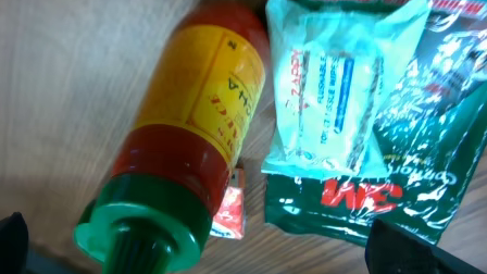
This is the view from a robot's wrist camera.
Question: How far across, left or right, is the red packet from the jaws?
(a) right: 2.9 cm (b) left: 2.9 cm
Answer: (a)

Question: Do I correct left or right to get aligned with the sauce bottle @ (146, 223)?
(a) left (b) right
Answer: (a)

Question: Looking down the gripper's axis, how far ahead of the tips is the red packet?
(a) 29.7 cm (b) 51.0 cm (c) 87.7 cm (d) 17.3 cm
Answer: (d)

